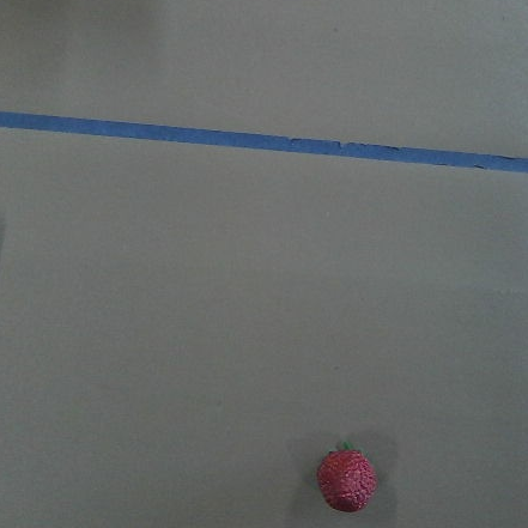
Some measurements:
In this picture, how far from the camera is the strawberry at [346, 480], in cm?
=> 28.1 cm
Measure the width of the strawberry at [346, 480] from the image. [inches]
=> 1.2 in
